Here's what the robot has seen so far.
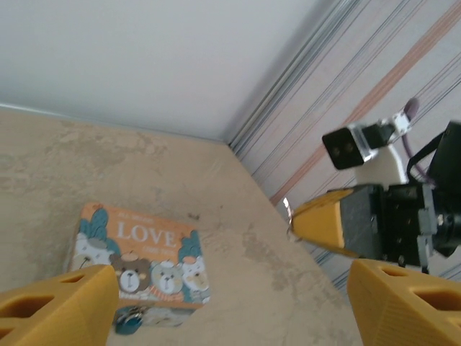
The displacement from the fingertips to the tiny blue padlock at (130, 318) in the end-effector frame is 11.7 centimetres left, 23.1 centimetres down and 15.0 centimetres forward.
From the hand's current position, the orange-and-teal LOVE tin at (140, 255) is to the left.
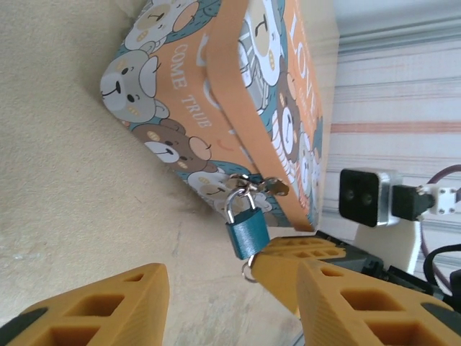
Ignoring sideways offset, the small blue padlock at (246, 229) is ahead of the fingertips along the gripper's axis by 6.6 centimetres.
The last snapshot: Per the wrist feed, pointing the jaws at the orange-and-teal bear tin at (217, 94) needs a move up.
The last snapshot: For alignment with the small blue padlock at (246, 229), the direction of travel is right.
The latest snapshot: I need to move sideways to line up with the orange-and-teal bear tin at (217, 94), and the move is 0.5 centimetres left.
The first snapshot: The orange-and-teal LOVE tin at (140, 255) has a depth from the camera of 35.6 centimetres.
